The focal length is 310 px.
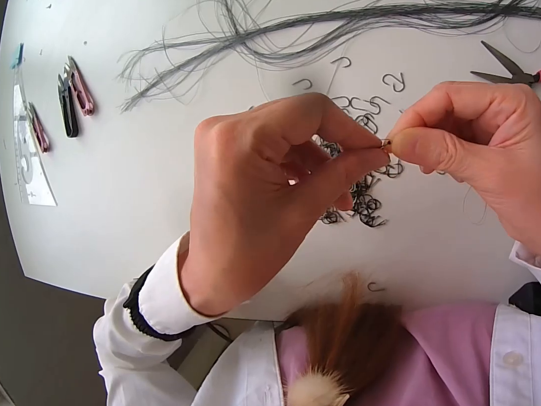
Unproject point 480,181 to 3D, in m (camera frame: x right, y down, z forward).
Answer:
(0.094, -0.009, 0.115)

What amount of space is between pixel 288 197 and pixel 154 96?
20.7 cm

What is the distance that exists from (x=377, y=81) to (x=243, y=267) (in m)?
0.166

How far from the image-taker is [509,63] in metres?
0.163

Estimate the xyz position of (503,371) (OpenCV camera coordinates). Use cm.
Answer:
(13.0, 10.3, 12.0)

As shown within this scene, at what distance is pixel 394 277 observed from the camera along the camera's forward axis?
0.236 m

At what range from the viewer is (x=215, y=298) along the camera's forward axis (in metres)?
0.139

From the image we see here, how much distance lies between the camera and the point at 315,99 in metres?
0.119

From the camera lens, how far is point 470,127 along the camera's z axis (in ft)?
0.466

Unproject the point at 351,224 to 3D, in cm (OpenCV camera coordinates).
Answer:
(6.4, 1.7, 23.7)

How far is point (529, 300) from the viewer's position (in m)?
0.170

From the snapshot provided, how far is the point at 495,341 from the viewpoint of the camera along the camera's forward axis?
5.62 inches

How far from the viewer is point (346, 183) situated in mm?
136

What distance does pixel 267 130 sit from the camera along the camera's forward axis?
112mm
